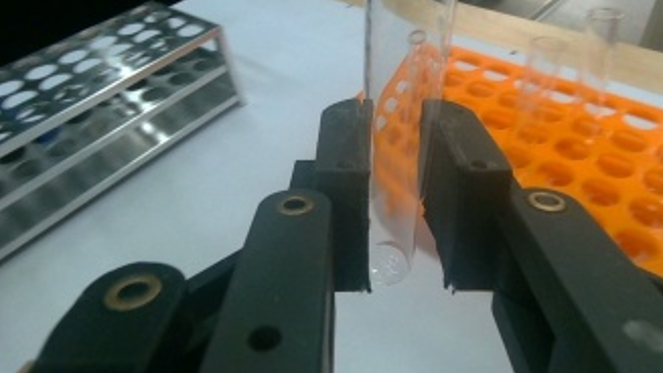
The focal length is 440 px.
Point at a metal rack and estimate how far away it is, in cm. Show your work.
Location: (104, 130)
Edge pixels: (10, 65), (95, 194)
Span in pixels = √((95 − 10)² + (194 − 65)²) = 154 px
Real span ≈ 11.3 cm
Distance from the camera = focal length × real span / span in pixels = 440 × 11.3 / 154 = 32.3 cm
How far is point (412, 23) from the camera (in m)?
0.069
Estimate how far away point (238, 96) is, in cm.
37.1
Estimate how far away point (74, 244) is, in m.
0.282
